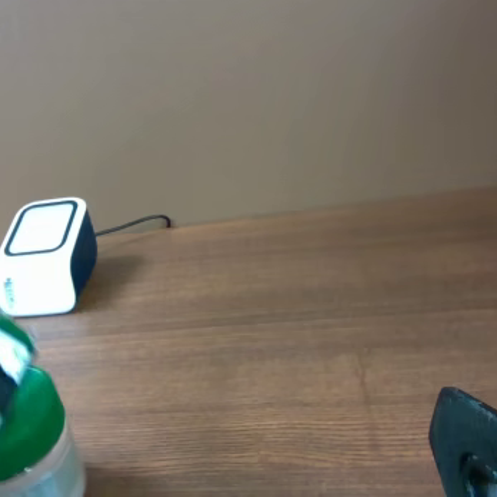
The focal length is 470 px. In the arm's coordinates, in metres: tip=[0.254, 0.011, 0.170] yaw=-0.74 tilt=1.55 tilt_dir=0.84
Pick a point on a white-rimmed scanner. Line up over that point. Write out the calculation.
White-rimmed scanner: at (47, 252)
Spot straight below the gripper: below the image
Offset right in the image: about -0.192 m
Offset up in the image: about 0.356 m
Image right, in the arm's axes = (cos(yaw), sin(yaw)) = (cos(-0.74), sin(-0.74)) = (0.738, -0.674)
Image up, in the arm's axes = (-sin(yaw), cos(yaw)) = (0.674, 0.738)
Move = offset right * image right + offset up * image up = -0.192 * (0.738, -0.674) + 0.356 * (0.674, 0.738) = (0.098, 0.392) m
Goal = tip + move = (0.254, 0.011) + (0.098, 0.392) = (0.352, 0.403) m
Distance to move = sqrt(0.098^2 + 0.392^2) = 0.404 m
Lined up already (within 0.02 m)? 0.404 >= 0.02, so no
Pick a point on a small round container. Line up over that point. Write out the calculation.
Small round container: at (32, 467)
Spot straight below the gripper: below the image
Offset right in the image: about -0.113 m
Offset up in the image: about 0.091 m
Image right, in the arm's axes = (cos(yaw), sin(yaw)) = (cos(-0.74), sin(-0.74)) = (0.738, -0.674)
Image up, in the arm's axes = (-sin(yaw), cos(yaw)) = (0.674, 0.738)
Move = offset right * image right + offset up * image up = -0.113 * (0.738, -0.674) + 0.091 * (0.674, 0.738) = (-0.022, 0.143) m
Goal = tip + move = (0.254, 0.011) + (-0.022, 0.143) = (0.232, 0.154) m
Distance to move = sqrt((-0.022)^2 + 0.143^2) = 0.145 m
Lined up already (within 0.02 m)? 0.145 >= 0.02, so no
